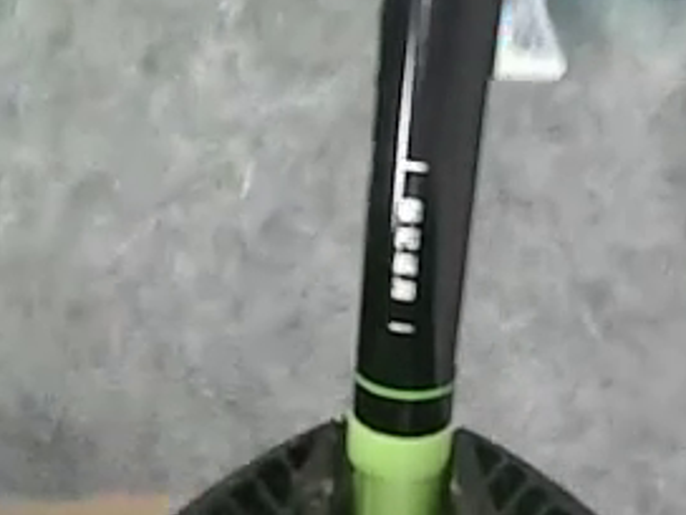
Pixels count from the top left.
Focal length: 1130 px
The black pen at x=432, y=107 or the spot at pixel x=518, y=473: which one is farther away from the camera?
the spot at pixel x=518, y=473
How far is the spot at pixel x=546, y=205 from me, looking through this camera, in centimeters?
20.6 cm
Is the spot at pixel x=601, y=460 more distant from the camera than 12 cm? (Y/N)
Y
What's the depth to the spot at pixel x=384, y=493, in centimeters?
11.7 cm
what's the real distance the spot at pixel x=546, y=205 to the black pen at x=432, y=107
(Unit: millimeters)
111 mm
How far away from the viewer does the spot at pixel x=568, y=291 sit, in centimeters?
21.1 cm
